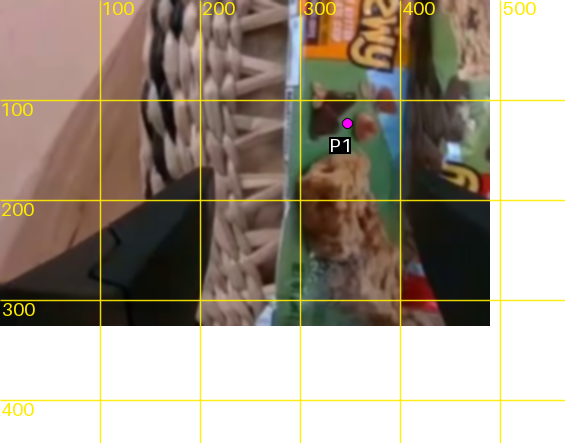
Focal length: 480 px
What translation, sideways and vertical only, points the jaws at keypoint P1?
right by 0.008 m / up by 0.009 m
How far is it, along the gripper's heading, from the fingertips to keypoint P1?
0.023 m
